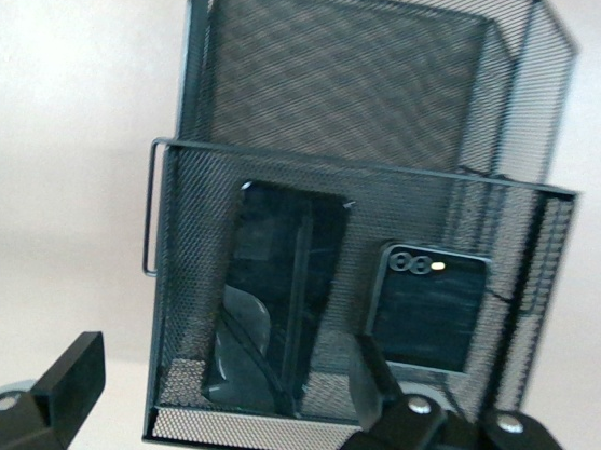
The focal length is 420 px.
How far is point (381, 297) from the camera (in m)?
0.267
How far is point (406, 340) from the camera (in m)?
0.272
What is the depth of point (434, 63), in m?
0.378
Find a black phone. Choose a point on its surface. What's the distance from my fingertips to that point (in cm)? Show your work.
Where the fingertips would meet: at (230, 344), depth ≈ 16.4 cm
Black phone: at (429, 290), depth ≈ 26.5 cm
Forward = object depth - fingertip depth = 26.5 - 16.4 = 10.1 cm
Right of the fingertips ≈ 12.0 cm
Down from the fingertips ≈ 0.3 cm
Total distance = √(forward² + right² + down²) = √(10.1² + 12.0² + 0.3²) = 15.7 cm
